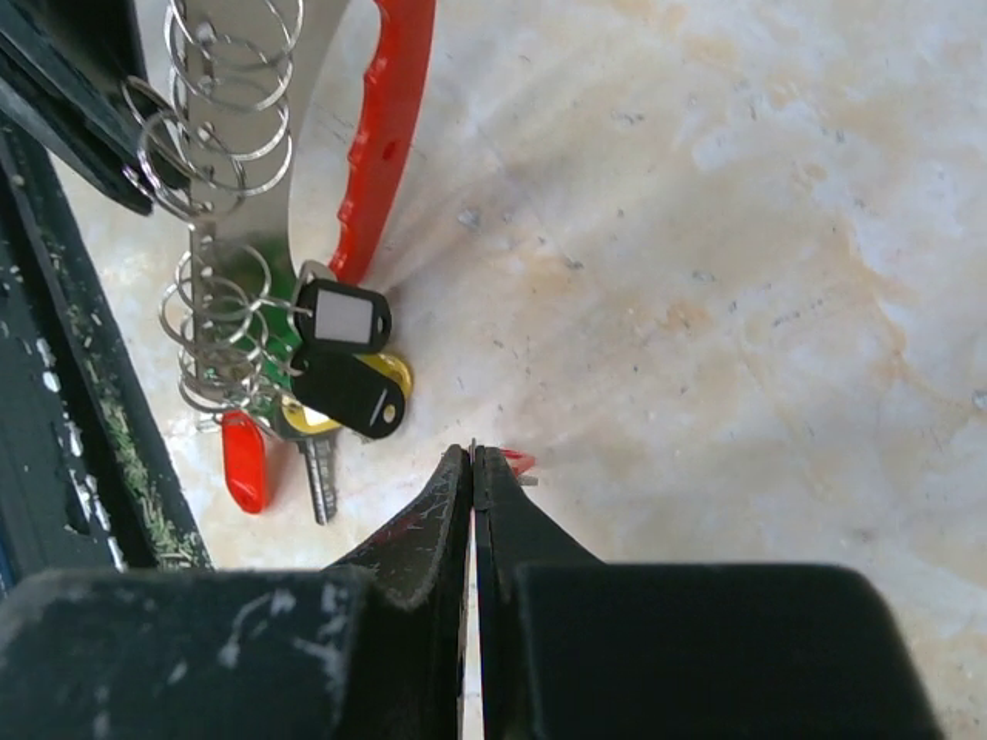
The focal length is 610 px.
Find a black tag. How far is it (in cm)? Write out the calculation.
Pixel: (336, 386)
Edge pixels: (332, 418), (361, 361)
Span in the image = sqrt((361 - 332)^2 + (418 - 361)^2) = 64 px
Real span ≈ 2.1 cm
Depth = focal length * real span / span in the image = 610 * 2.1 / 64 = 20.0 cm
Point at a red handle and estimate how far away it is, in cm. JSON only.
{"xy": [395, 73], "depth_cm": 16.0}
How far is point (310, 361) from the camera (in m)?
0.185
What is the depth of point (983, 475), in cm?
16.6
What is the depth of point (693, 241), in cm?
19.5
